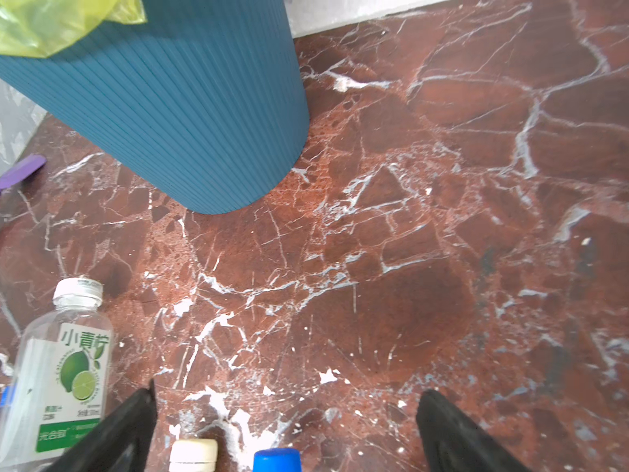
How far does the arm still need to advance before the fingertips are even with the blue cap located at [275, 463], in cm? 2.8
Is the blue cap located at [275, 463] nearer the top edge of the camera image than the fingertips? no
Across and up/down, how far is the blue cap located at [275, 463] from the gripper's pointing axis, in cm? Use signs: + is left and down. (+0.3, +9.2)
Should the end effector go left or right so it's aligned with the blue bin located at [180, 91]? left
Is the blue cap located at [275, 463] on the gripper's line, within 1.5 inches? no
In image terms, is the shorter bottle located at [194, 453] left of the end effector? yes
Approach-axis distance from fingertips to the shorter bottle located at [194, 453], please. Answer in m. 0.049
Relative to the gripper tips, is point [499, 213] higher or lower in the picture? higher
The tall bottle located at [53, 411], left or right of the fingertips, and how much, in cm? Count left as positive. +18.5
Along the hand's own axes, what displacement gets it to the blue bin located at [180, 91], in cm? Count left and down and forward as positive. (+6.4, -9.0, +14.2)
